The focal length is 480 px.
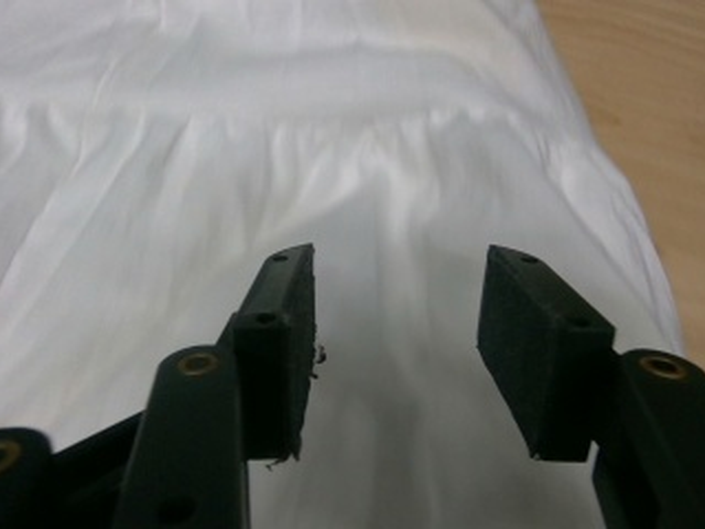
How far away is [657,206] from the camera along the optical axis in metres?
0.180

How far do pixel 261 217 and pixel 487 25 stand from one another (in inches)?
5.71

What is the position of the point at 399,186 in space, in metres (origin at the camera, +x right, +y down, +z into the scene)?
(0.017, -0.029, 0.176)

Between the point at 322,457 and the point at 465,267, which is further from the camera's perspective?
the point at 465,267

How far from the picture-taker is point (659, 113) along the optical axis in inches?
7.95

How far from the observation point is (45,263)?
0.159 m

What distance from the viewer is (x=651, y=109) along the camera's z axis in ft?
0.666

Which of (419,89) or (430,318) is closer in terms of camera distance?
(430,318)

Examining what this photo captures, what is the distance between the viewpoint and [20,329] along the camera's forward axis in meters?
0.150

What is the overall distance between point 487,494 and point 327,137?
13.5 centimetres

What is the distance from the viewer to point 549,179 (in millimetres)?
181

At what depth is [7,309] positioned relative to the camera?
0.152m

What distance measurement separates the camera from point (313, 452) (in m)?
0.126

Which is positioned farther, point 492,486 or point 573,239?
point 573,239

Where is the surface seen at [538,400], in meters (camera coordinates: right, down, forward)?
(0.031, 0.022, 0.078)

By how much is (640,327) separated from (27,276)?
7.87 inches

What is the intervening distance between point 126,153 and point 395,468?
14.6 centimetres

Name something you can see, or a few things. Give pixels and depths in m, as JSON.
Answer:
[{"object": "cloth", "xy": [217, 164], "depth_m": 0.179}]
